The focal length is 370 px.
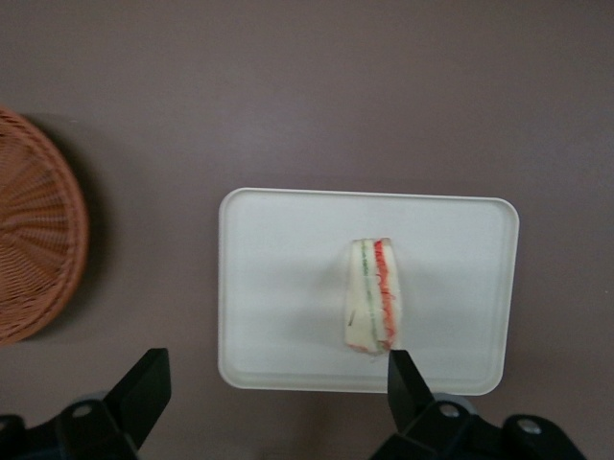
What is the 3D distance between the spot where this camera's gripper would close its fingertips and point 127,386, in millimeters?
65

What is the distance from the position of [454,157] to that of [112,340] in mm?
506

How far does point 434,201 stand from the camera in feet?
1.56

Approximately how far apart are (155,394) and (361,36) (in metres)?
0.45

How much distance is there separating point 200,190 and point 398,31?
12.33 inches

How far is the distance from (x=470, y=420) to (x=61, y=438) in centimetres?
10.6

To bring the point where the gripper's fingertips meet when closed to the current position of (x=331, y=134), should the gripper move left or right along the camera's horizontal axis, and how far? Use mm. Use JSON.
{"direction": "right", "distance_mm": 39}

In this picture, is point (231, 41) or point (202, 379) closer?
point (231, 41)

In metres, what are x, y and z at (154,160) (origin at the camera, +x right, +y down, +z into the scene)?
(-0.195, -0.094, 0.467)

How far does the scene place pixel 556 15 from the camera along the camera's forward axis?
1.478 feet

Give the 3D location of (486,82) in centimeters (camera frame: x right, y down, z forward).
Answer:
(22.0, -18.9, 45.9)

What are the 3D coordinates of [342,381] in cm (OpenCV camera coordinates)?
(4.4, 19.9, 50.2)

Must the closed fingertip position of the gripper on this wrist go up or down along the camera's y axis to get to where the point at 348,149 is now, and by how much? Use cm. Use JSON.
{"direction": "up", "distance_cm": 16.1}

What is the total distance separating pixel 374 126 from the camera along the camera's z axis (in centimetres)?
46.4

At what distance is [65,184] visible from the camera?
41.1 cm

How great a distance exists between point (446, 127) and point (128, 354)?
0.51m

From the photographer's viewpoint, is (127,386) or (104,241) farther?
(104,241)

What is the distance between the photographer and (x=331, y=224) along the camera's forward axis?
0.48m

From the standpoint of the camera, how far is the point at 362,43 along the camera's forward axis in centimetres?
45.3

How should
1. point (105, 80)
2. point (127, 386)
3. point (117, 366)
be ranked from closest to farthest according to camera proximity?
point (127, 386) < point (105, 80) < point (117, 366)

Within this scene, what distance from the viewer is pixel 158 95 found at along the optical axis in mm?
458

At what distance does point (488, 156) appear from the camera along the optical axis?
469mm

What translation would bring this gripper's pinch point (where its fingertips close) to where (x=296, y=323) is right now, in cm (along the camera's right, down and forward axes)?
(-0.5, 6.5, 32.8)

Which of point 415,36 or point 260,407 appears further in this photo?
point 260,407

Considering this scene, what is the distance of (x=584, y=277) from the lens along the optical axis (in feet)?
1.60

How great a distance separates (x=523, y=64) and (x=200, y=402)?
0.60 m

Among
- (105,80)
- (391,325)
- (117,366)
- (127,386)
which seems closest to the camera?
(127,386)
